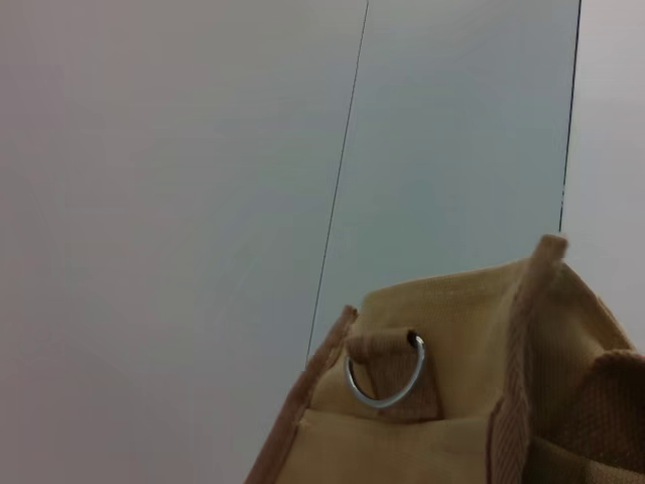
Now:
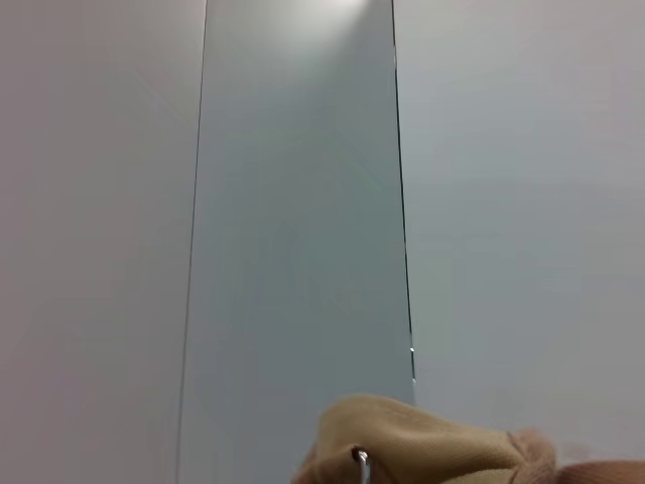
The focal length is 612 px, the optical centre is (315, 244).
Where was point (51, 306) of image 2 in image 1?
[211, 174]
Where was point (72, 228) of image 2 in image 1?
[234, 102]
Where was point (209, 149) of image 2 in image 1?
[371, 38]
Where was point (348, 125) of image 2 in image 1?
[522, 26]
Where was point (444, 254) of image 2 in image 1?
[612, 177]
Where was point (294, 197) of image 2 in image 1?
[453, 98]
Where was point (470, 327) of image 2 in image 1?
[629, 258]
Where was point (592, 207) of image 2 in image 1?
out of view
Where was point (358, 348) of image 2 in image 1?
[499, 264]
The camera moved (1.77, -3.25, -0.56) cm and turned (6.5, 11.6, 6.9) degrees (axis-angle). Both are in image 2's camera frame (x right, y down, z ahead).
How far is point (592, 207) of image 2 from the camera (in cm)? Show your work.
Match in image 1: out of view, so can't triangulate
Depth by eye ≈ 66.3 cm
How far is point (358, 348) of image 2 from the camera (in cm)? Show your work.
Match in image 1: (499, 264)
Lens distortion: small
Without the rotation = (499, 264) rotated by (-6.5, -11.6, -6.9) degrees = (376, 318)
Parallax in y = 318 - 348 = -30 px
Pixels from centre = 318 - 244 = 74 px
Depth = (focal length · move down - pixels from centre · move ahead) / parallax = (612 · (-3.25) - 74 · (-0.56)) / (-30) = (-1989 - (-41.44)) / (-30) = -1947.56 / (-30) = 64.9 cm
